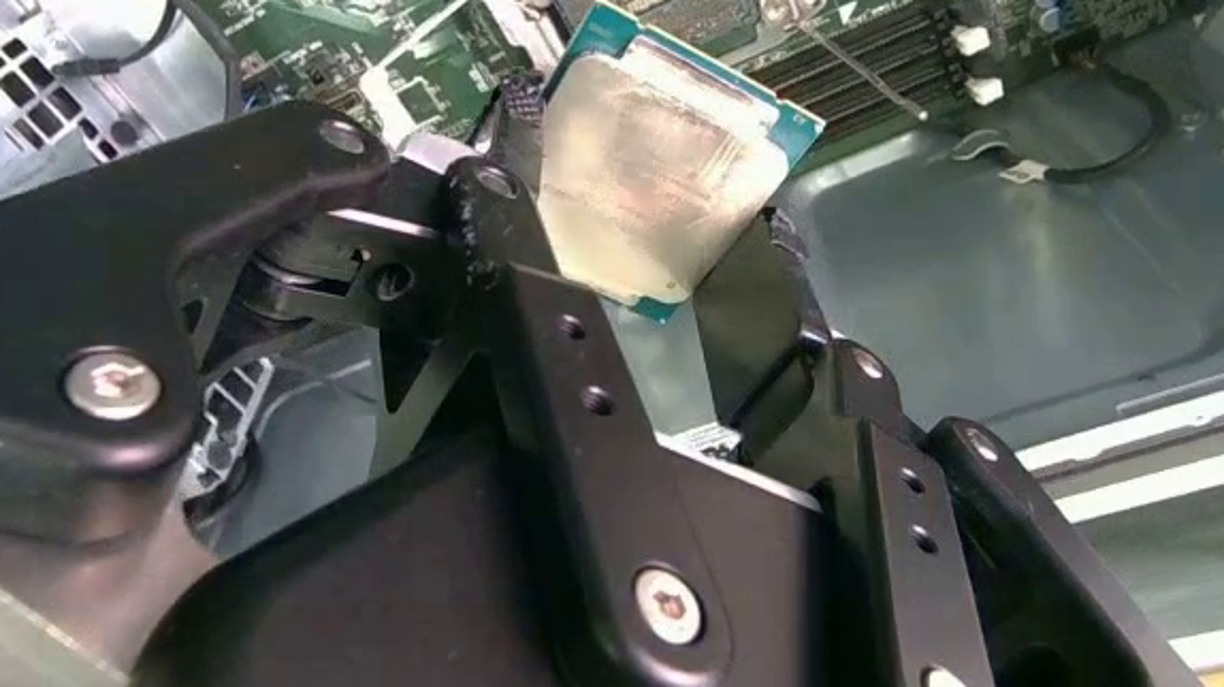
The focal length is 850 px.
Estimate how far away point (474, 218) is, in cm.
10.3
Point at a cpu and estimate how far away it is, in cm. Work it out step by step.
Position in the image: (659, 182)
Endpoints: (545, 115), (747, 225)
Span in the image = sqrt((747 - 545)**2 + (225 - 115)**2) = 230 px
Actual span ~ 4.1 cm
Depth = focal length * actual span / span in the image = 850 * 4.1 / 230 = 15.2 cm
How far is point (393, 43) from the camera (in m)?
0.290
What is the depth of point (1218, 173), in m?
0.228
